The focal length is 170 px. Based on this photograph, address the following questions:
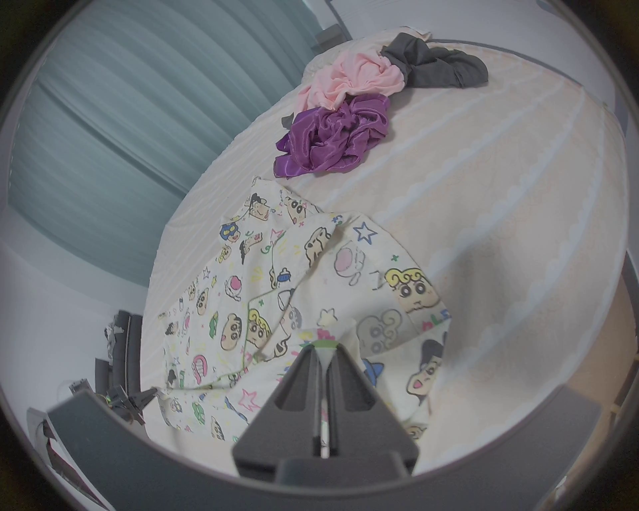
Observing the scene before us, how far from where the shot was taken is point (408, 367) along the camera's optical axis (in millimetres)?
106

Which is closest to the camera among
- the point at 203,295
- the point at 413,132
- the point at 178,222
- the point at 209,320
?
the point at 413,132

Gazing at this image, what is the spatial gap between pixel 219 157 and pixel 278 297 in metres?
1.100

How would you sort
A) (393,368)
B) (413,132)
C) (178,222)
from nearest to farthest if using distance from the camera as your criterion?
(393,368)
(413,132)
(178,222)

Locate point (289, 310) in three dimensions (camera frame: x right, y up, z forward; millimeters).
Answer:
(-35, -63, 195)

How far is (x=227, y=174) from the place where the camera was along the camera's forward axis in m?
0.573

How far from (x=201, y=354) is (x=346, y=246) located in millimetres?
305

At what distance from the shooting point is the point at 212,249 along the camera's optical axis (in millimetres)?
372

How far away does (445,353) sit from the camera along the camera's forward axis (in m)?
0.104

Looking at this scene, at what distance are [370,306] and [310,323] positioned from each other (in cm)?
6.5

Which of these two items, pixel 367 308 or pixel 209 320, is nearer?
pixel 367 308

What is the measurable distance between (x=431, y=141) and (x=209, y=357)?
0.466 meters

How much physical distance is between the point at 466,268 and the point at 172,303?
2.159 ft

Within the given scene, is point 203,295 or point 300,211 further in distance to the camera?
point 203,295

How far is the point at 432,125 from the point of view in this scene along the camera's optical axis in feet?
0.627

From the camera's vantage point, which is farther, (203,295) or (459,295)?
(203,295)

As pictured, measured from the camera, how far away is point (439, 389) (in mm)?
94

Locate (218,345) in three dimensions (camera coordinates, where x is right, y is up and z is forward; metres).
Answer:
(-0.156, -0.138, 0.225)

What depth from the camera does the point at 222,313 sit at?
0.810ft

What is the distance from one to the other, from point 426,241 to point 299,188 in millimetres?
213

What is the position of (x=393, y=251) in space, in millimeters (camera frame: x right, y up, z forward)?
(70, 4, 154)

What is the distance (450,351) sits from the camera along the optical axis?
0.103 metres

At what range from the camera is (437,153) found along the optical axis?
0.564ft
